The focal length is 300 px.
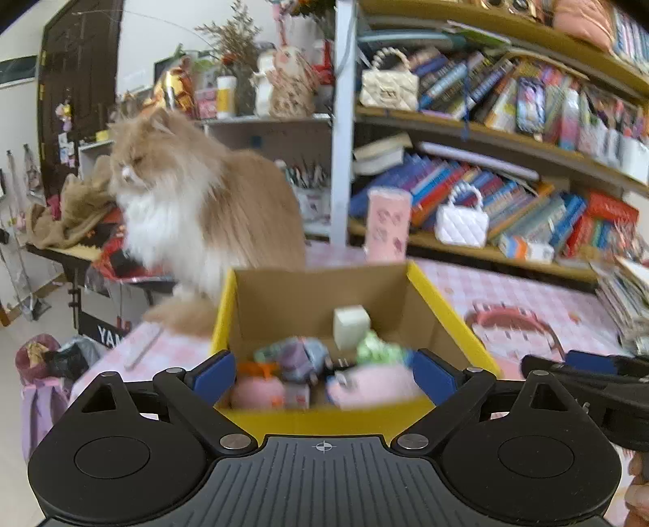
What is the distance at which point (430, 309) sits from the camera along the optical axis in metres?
0.347

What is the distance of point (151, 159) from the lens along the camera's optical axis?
1.025ft

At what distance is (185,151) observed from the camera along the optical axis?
1.099 ft

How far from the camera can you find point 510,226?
65.7 centimetres

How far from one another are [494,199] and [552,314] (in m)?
0.314

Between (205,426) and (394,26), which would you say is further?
(394,26)

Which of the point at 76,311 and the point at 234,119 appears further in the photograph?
the point at 76,311

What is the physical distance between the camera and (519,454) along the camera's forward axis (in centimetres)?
4.8

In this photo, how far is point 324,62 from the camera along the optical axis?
620 millimetres

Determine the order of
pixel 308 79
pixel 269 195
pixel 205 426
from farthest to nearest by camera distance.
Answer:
pixel 308 79 > pixel 269 195 > pixel 205 426

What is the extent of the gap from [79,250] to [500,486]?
96.6cm

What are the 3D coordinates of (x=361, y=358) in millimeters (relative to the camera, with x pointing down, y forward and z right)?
(95, 357, 43)

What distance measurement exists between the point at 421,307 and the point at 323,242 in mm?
408

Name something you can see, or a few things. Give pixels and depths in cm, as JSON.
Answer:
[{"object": "yellow-rimmed cardboard box", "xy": [446, 307], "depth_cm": 30.7}, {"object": "long-haired orange-and-white cat", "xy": [202, 211], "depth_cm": 37.4}, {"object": "white cube", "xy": [351, 326], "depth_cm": 38.6}, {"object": "grey-purple toy", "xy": [302, 357], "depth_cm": 33.3}, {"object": "pink cylinder", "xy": [387, 225], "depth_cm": 56.2}, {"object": "white handbag", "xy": [461, 221], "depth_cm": 63.8}]

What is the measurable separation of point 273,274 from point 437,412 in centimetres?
31.6

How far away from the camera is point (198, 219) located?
374mm

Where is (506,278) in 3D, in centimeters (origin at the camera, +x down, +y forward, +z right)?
(-0.3, 62.2, 42.4)

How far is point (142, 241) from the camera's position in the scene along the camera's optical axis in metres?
0.366
